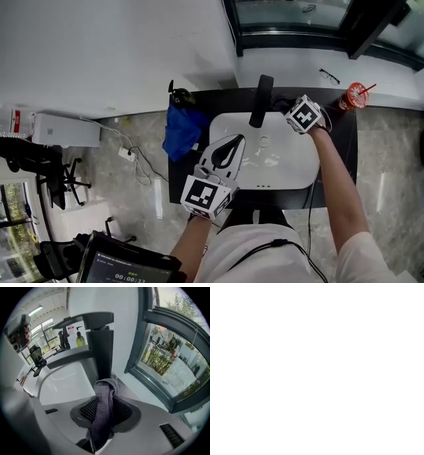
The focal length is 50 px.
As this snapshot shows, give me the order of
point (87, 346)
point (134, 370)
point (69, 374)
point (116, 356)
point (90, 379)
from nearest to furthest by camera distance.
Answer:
point (87, 346) → point (90, 379) → point (69, 374) → point (116, 356) → point (134, 370)

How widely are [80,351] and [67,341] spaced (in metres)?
2.26

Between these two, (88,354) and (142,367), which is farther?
(142,367)

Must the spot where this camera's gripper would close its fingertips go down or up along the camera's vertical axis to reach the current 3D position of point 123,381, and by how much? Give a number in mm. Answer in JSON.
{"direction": "down", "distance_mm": 68}

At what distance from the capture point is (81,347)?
3.83 inches

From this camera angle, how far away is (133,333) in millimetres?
272

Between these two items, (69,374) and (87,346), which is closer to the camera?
(87,346)

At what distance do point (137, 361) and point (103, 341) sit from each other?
2.105ft

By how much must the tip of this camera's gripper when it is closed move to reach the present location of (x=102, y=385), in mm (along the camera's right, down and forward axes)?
(-1, -21, 3)

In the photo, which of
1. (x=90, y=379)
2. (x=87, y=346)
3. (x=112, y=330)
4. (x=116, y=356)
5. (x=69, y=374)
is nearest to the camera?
(x=112, y=330)

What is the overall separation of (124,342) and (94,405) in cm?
36.7

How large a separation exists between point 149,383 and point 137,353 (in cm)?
35.3

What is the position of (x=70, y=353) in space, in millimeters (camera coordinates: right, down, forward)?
(-70, -36, 83)

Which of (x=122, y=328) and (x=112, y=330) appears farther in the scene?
(x=122, y=328)

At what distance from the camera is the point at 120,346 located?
0.984 feet

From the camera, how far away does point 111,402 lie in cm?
9.3

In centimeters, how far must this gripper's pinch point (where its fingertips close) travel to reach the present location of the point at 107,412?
4.1

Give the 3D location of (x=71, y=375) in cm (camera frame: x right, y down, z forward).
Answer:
(-17.2, 2.2, 21.7)

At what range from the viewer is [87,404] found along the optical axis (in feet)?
0.22

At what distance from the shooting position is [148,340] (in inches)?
15.23

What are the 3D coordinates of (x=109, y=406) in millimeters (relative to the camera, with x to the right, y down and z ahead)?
(7, 73, 91)

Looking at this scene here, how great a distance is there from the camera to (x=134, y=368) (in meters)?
0.60

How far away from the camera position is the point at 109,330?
6.4cm

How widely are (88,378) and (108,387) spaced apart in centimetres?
11.0

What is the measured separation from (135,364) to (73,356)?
68.1 cm

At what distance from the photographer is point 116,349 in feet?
0.98

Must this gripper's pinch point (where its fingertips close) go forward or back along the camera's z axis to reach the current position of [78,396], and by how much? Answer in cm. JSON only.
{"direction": "forward", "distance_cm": 5.4}
